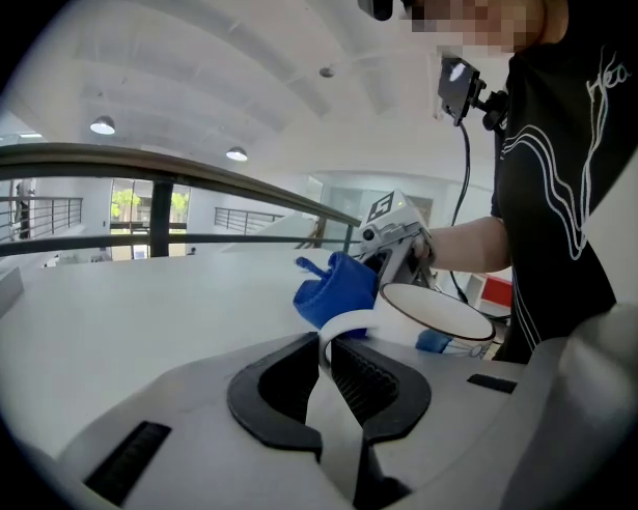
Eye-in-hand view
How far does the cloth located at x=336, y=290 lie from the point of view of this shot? 111 millimetres
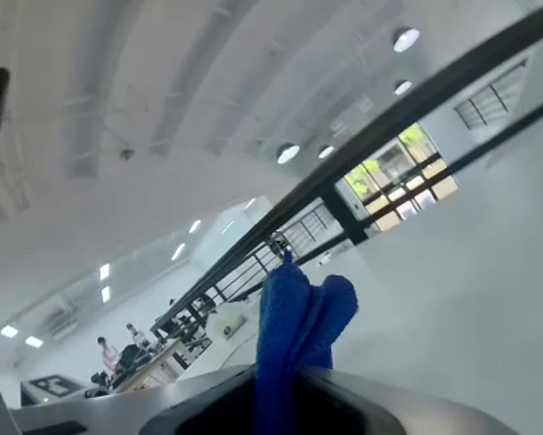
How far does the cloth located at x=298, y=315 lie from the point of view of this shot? 92 millimetres
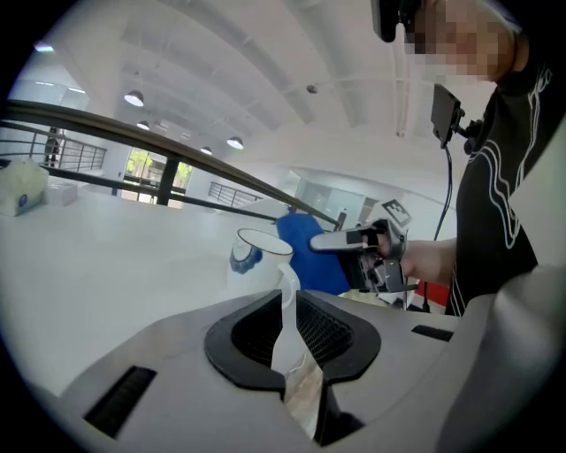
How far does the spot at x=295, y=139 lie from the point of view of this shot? 4208 millimetres
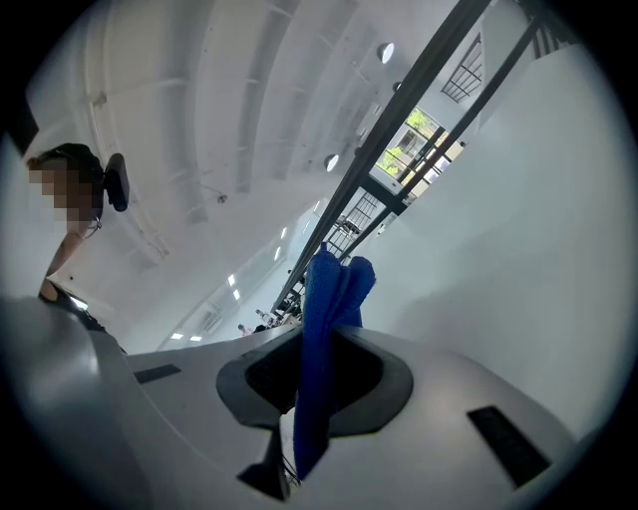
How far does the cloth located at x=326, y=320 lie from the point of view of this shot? 96 millimetres
